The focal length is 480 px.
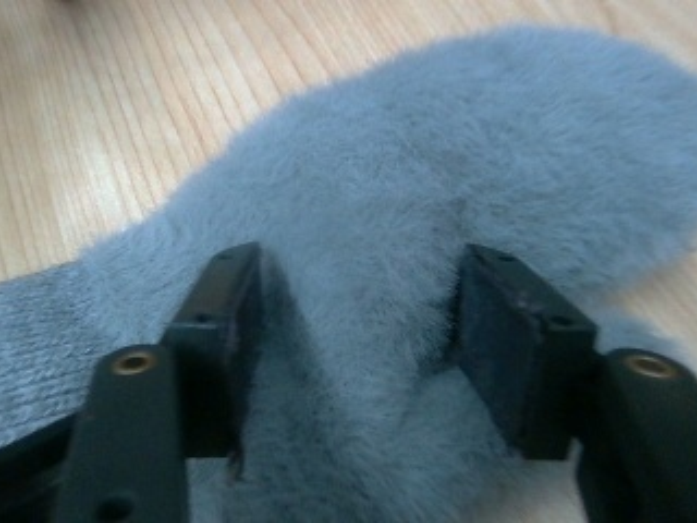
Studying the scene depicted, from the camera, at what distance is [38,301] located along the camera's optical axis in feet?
0.331

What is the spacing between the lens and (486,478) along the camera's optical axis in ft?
0.276

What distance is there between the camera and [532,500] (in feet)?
0.287

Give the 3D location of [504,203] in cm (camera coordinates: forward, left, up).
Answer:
(9.8, -3.1, 1.2)

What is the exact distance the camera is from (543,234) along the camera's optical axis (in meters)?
0.097

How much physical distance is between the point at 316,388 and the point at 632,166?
77 mm

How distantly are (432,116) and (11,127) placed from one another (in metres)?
0.146

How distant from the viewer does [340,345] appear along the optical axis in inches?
3.44

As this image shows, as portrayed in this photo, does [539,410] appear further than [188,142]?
No

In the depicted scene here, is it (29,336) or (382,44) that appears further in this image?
(382,44)

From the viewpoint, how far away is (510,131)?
0.104 m

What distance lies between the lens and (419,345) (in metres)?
0.090

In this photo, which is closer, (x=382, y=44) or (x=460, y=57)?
(x=460, y=57)

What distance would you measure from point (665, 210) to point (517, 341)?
50 millimetres

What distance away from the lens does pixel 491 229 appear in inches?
3.82

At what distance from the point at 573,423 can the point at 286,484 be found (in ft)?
0.153

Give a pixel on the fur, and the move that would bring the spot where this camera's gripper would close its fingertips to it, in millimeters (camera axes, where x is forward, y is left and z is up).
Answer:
(508,142), offset (-10, -33, 31)

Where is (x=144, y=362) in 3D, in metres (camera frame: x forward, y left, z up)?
(0.064, 0.028, -0.014)
